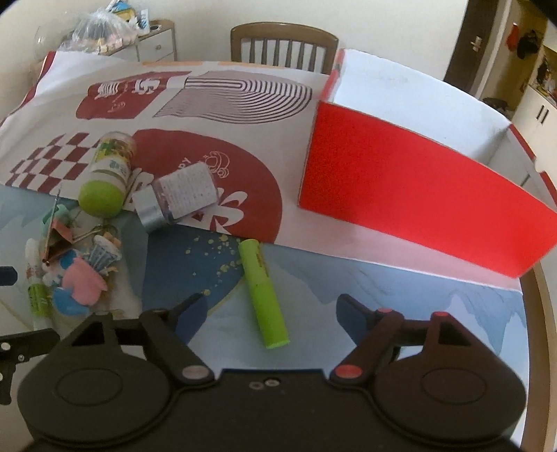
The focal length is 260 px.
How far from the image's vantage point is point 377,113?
32.1 centimetres

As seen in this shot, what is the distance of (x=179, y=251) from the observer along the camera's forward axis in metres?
0.203

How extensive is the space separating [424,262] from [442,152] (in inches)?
4.42

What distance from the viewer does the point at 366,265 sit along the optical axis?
20.7cm

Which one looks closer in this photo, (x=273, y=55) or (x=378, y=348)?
(x=378, y=348)

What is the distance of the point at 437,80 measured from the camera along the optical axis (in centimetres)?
25.0

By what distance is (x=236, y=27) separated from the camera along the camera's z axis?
2.623 ft

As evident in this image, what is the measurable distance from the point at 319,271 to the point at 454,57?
3026 millimetres

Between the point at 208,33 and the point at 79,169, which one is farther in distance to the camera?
the point at 208,33

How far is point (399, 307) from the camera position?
18.6 centimetres

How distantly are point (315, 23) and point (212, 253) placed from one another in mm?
1127

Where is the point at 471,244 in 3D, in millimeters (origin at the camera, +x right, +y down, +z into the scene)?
(189, 7, 194)

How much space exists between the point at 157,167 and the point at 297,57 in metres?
1.033

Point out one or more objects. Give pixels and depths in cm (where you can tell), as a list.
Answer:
- plastic bag [103, 31]
- lime-green highlighter [265, 295]: 17.0 cm
- wooden chair [283, 32]: 83.8 cm
- open red box [418, 194]: 17.6 cm

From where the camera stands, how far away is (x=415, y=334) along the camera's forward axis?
77 millimetres

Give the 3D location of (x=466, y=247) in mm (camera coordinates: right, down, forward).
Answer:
(187, 10, 200)

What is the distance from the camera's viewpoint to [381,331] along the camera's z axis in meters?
0.075

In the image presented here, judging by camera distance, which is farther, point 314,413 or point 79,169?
point 79,169
